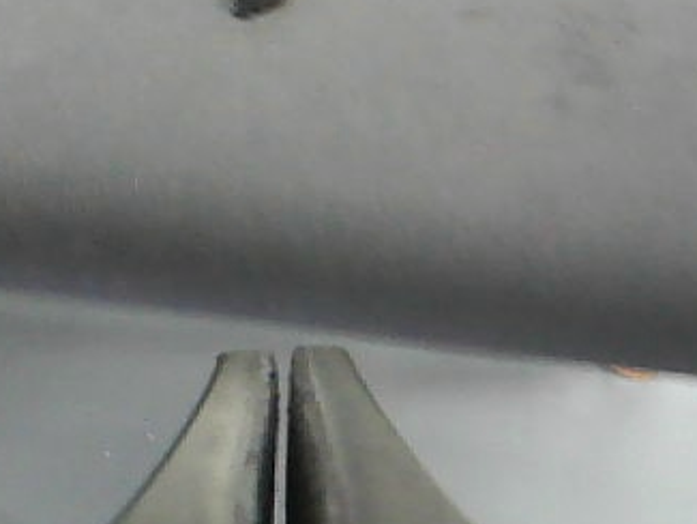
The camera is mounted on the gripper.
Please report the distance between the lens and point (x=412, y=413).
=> 132.9 cm
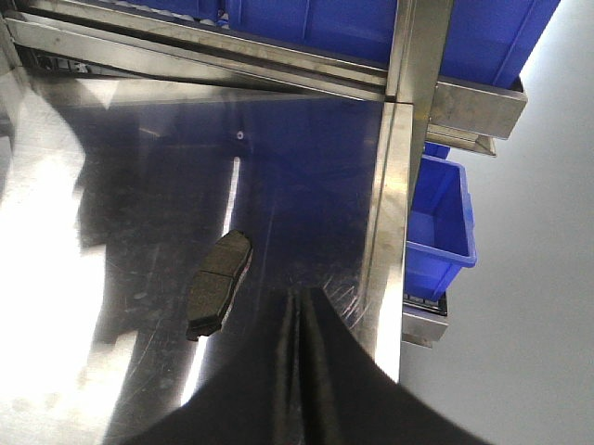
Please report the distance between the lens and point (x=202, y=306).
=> 36.6 cm
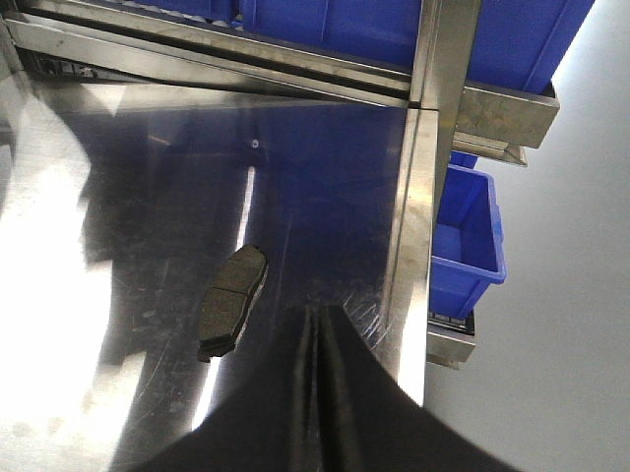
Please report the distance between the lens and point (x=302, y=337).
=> 9.8 cm
